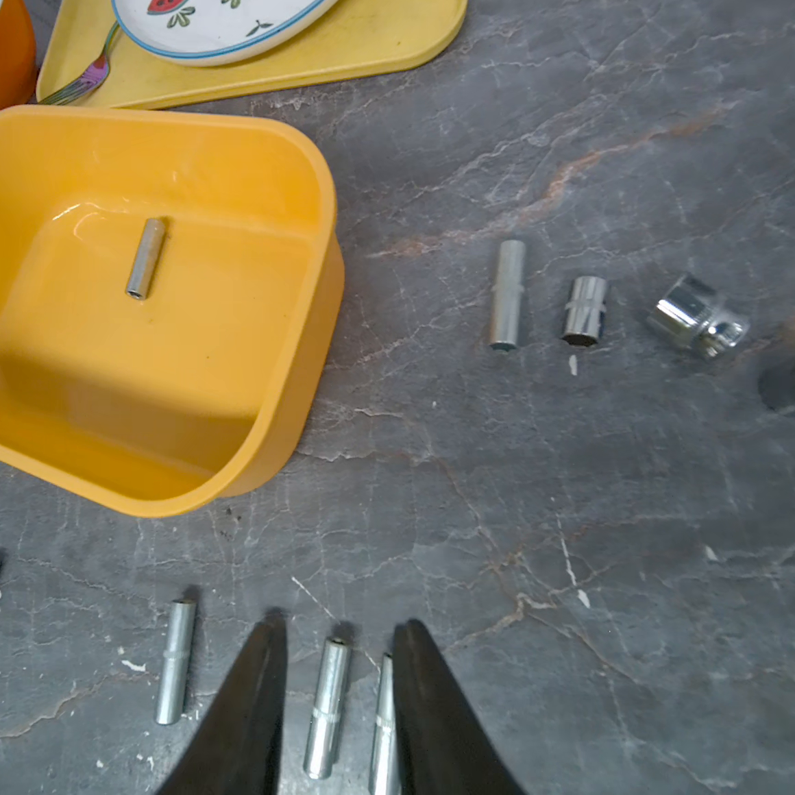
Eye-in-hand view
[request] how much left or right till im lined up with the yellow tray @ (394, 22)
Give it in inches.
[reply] right by 1.2 in
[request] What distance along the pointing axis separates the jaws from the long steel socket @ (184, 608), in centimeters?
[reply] 8.5 cm
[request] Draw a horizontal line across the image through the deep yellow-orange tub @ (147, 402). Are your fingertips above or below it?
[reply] below
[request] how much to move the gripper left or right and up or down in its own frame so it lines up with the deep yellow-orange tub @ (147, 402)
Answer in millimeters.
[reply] left by 107 mm and down by 35 mm
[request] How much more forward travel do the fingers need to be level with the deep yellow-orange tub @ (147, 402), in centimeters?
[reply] 16.0 cm
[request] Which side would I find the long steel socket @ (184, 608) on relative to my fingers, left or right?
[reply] left
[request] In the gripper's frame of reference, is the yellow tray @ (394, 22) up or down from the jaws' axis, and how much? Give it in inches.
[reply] up by 5.7 in
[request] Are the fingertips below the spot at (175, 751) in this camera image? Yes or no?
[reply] no
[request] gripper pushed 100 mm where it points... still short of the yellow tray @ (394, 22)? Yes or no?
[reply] yes
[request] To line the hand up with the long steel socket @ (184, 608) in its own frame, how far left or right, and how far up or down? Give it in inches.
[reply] left by 2.9 in and down by 3.8 in
